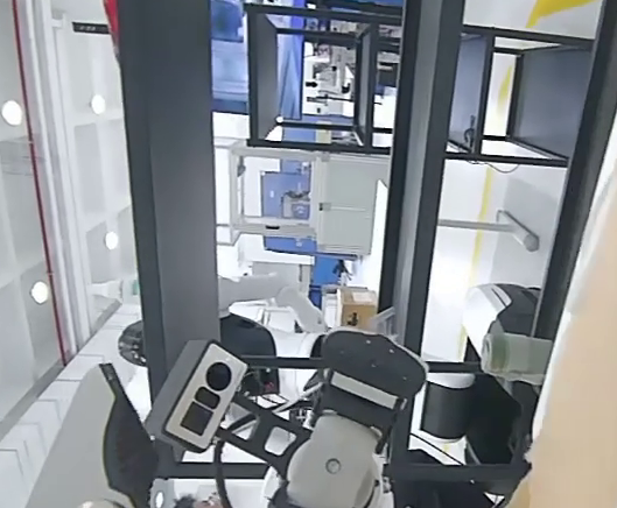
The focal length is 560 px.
Distance to point (x=223, y=415) exceeds distance to point (x=54, y=505) by how much, in mm? Roughly is fine. Spell it out. Answer: Two hundred sixty-five millimetres.
Point (x=202, y=54) and point (x=160, y=103): which is further from the camera? Answer: Point (x=202, y=54).
I'd like to know the distance between point (x=54, y=505) and point (x=223, y=415). I need it in mm. Roughly is fine. Spell it out. Answer: Two hundred seventy-three millimetres.
how far point (x=202, y=54) from point (x=160, y=103)
I need it in mm. Roughly is fine. Spell it out. Answer: One hundred ninety-five millimetres.
